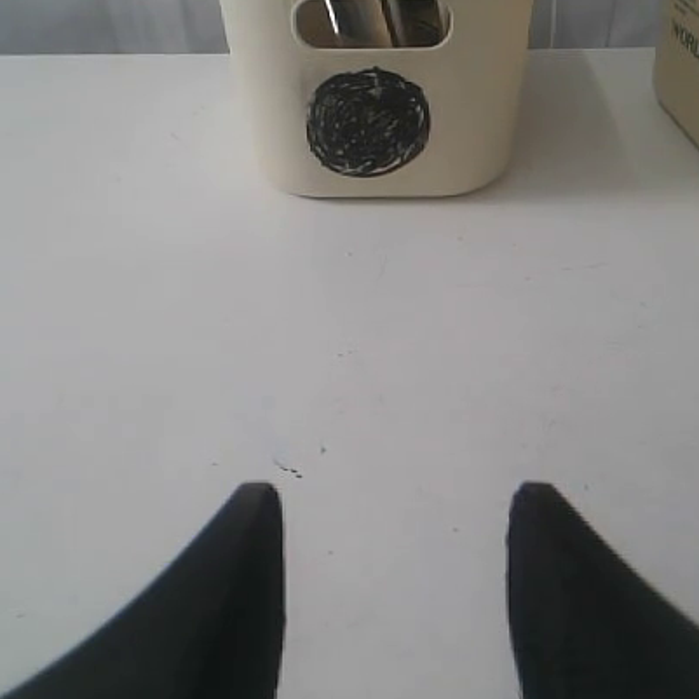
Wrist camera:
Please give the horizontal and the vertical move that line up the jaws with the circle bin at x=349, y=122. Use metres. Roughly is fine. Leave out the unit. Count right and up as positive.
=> -0.02, +0.01
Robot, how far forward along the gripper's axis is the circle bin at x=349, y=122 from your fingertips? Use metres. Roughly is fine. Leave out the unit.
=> 0.36
